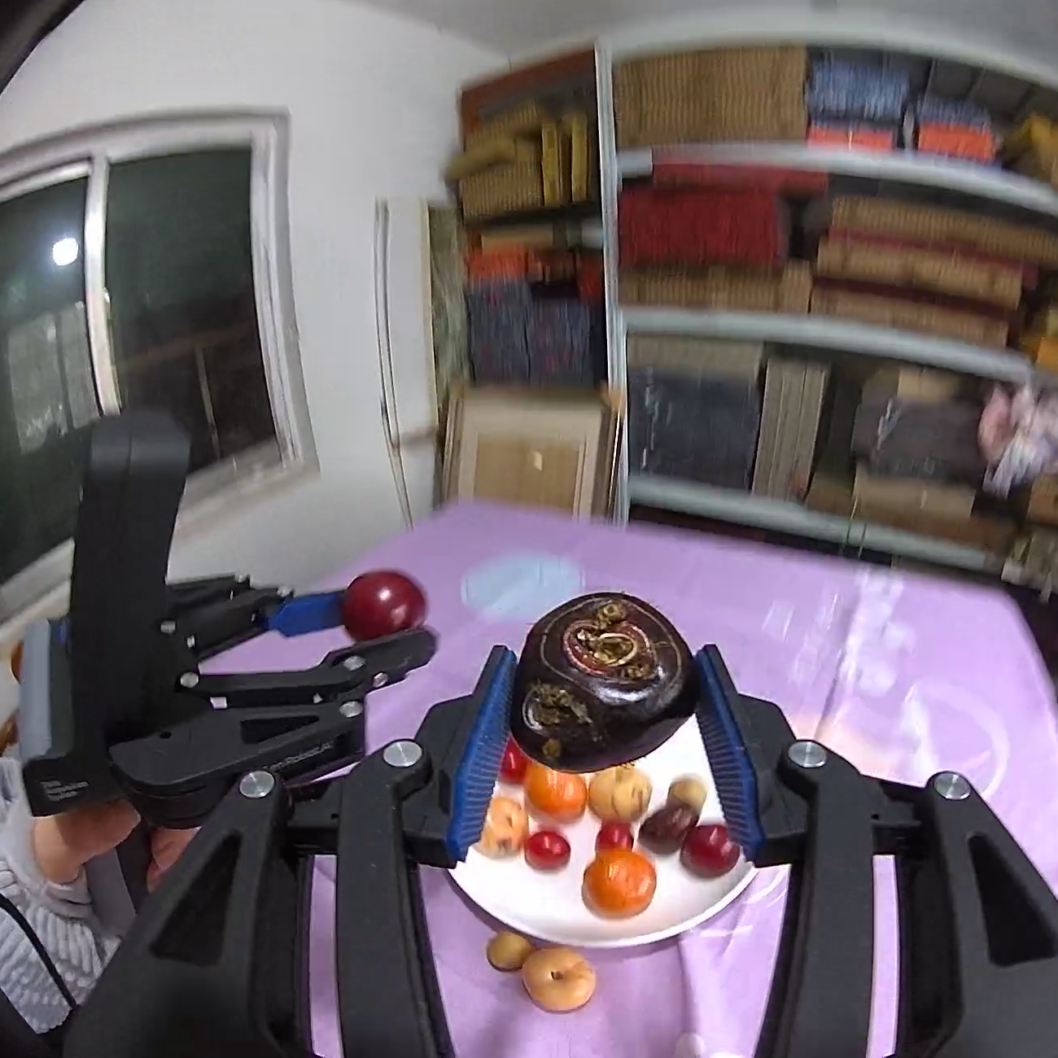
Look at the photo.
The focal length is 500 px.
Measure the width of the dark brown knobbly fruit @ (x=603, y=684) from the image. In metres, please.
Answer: approx. 0.045 metres
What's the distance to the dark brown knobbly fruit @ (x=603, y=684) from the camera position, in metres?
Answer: approx. 0.107 metres
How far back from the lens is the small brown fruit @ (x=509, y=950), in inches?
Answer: approx. 8.9 inches
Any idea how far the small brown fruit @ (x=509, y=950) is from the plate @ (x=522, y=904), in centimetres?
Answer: approx. 4.1 centimetres
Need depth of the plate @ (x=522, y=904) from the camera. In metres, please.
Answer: approx. 0.265 metres
